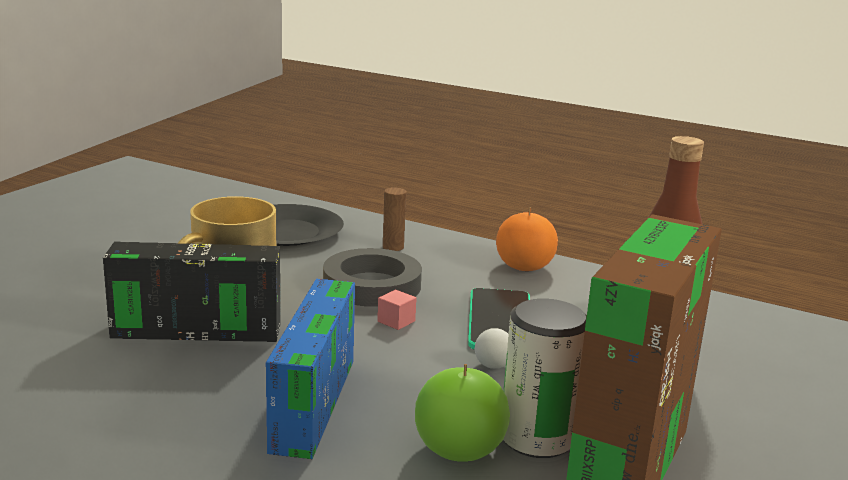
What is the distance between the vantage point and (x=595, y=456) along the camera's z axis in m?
0.698

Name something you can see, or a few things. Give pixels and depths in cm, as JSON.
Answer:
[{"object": "box", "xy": [193, 291], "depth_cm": 93.1}, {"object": "cylinder", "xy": [394, 219], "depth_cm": 118.4}]

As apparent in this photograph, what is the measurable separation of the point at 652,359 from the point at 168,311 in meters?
0.507

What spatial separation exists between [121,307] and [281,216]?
37.8cm

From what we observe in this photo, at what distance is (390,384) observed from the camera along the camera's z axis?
88.8 centimetres

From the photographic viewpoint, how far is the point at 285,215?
128.4cm

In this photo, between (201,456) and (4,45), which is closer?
(201,456)

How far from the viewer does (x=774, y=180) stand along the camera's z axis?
4.369 m

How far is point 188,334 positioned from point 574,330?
41.5 cm

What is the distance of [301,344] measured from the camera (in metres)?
0.770

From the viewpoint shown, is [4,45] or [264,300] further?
[4,45]

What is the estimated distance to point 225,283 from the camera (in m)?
0.929

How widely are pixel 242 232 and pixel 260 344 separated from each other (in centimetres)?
12.1

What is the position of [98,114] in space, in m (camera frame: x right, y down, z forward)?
(-1.527, -0.589, 4.357)

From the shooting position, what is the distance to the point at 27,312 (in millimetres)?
991

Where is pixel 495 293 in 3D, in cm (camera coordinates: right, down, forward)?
(8.3, 6.2, 107.4)

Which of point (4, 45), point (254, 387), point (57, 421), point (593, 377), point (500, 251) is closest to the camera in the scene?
point (593, 377)

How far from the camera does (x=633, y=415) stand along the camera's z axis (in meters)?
0.672
